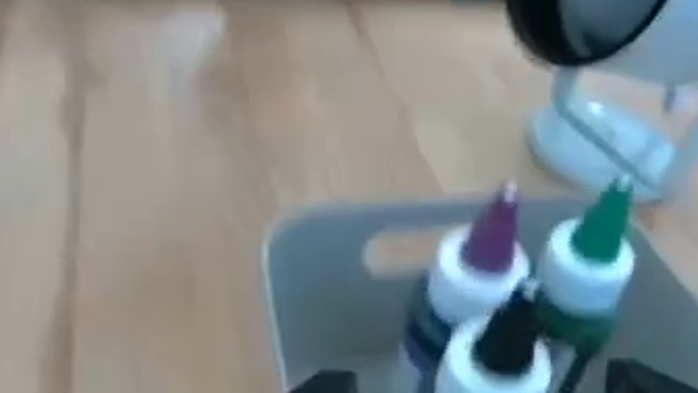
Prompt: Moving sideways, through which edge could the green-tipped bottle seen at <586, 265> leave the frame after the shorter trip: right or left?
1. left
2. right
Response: 2

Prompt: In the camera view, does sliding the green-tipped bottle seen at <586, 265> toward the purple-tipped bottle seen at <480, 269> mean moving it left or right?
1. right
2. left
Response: 2

